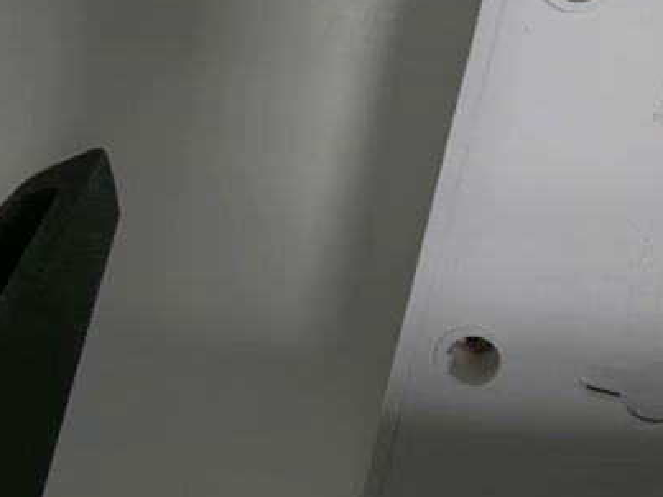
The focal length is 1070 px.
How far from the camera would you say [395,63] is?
144 mm

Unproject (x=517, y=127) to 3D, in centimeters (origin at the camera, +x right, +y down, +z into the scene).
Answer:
(1.7, -1.1, 9.5)

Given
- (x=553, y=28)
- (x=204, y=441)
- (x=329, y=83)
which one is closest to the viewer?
(x=553, y=28)

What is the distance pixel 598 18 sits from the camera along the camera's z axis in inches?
3.62

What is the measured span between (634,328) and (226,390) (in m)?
0.080

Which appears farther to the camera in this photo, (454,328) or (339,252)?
(339,252)

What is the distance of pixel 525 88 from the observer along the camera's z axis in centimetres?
9.4

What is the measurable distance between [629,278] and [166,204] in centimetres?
7.9

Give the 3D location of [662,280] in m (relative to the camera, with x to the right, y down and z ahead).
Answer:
(0.031, 0.003, 0.098)

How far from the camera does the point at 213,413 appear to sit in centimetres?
16.7

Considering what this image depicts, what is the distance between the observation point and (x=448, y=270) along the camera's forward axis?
10.0cm

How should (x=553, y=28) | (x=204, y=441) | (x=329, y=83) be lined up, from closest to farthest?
(x=553, y=28), (x=329, y=83), (x=204, y=441)

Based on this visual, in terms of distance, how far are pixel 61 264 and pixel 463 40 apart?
0.210 ft

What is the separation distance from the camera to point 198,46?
0.489 feet

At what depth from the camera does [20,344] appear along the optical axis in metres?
0.095

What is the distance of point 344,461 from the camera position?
6.50 inches

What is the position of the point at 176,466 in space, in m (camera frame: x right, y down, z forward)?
(-0.024, 0.034, 0.171)

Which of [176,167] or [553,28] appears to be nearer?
[553,28]

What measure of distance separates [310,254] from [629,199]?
0.219ft

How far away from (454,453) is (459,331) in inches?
0.52

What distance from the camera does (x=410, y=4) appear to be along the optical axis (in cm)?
14.2

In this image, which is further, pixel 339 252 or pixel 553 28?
pixel 339 252
